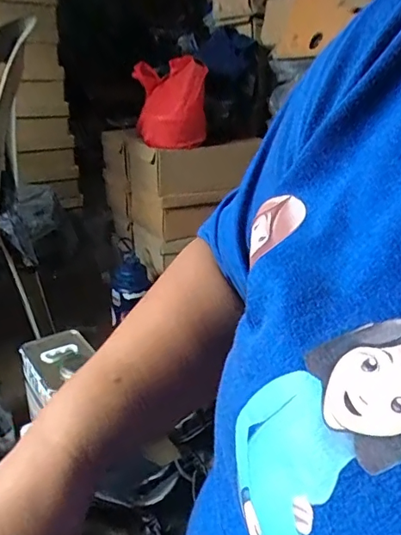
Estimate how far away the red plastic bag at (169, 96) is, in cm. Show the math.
Edges: (177, 57), (177, 149)
Physical span ≈ 20.3 cm
Span in the image = 149 − 57 = 92 px
Focal length ≈ 500 px
Distance from the camera = focal length × physical span ÷ span in the image = 500 × 20.3 ÷ 92 = 110.3 cm
